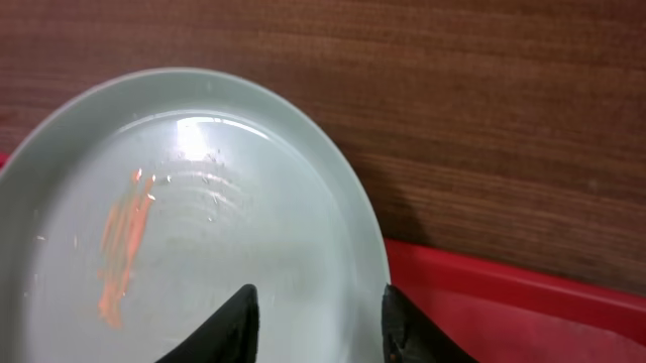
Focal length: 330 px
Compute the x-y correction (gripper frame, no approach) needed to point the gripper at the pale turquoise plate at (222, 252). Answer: 4.5 cm to the left, 2.2 cm down
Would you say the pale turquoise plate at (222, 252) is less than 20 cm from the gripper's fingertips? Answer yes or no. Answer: yes
